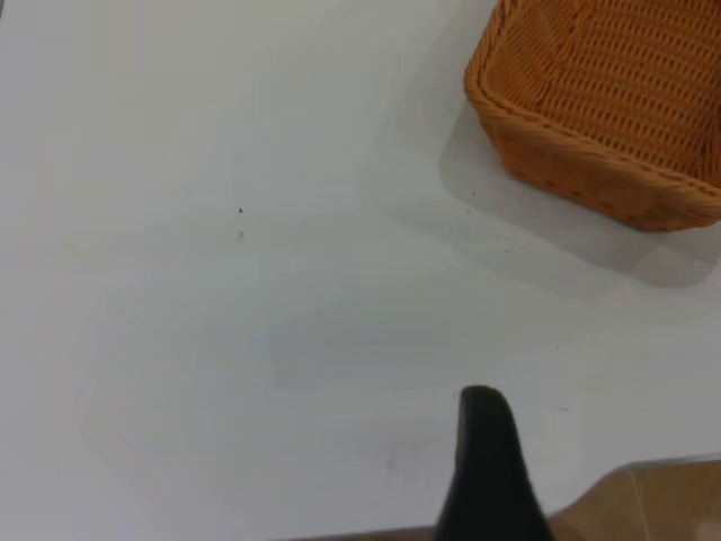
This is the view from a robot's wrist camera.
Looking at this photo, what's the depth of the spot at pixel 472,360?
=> 444 mm
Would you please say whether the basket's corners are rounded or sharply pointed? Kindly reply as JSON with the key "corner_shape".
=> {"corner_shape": "rounded"}
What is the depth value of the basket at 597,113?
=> 519 mm
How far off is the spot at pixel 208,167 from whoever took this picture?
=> 525 mm
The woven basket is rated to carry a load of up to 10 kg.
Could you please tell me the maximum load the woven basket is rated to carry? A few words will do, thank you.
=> Up to 10 kg
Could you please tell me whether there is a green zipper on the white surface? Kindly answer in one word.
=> No
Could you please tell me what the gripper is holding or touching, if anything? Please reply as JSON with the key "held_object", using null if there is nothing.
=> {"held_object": null}
